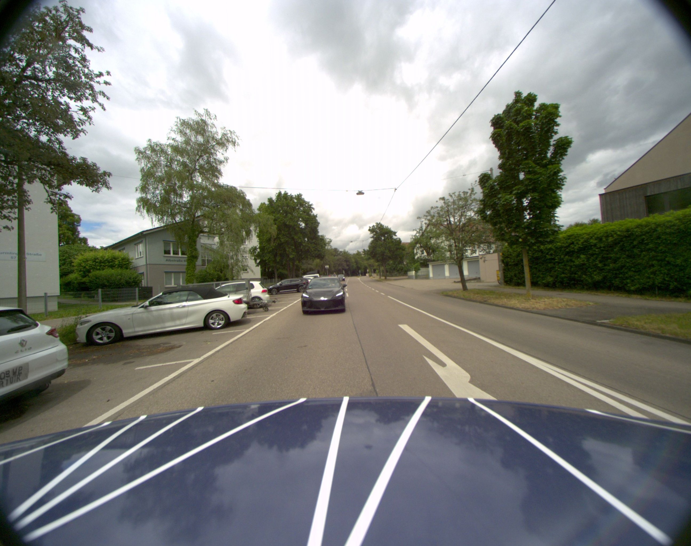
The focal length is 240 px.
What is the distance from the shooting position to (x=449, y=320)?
26.7ft

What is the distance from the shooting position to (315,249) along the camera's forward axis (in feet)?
120

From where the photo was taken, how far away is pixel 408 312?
32.9 feet

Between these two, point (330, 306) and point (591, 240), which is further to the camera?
point (591, 240)

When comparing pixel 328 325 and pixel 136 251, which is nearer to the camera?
pixel 328 325

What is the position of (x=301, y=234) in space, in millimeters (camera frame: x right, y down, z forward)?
(-6779, -6103, 36161)

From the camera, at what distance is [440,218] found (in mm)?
13505

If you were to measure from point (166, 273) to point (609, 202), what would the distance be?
3988 centimetres

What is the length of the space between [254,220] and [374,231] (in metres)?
23.5

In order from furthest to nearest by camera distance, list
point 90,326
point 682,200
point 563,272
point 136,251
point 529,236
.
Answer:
point 136,251 → point 682,200 → point 563,272 → point 529,236 → point 90,326

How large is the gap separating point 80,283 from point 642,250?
43.3m

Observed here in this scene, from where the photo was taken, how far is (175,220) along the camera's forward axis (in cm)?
1996

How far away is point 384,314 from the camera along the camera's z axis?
9812 mm

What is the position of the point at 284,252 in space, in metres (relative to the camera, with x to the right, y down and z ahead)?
(-9.76, -3.67, 37.79)

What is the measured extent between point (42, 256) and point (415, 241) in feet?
136

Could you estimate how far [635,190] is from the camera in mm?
16501

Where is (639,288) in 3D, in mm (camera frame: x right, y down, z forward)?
(11208, 476, 9306)

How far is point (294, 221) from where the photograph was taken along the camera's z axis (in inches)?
1378

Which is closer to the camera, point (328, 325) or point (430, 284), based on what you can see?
point (328, 325)

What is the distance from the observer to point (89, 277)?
26.2 meters

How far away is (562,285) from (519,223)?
4.93 m

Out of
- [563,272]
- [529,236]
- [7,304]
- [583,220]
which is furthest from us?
[583,220]

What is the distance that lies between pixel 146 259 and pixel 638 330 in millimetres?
33650
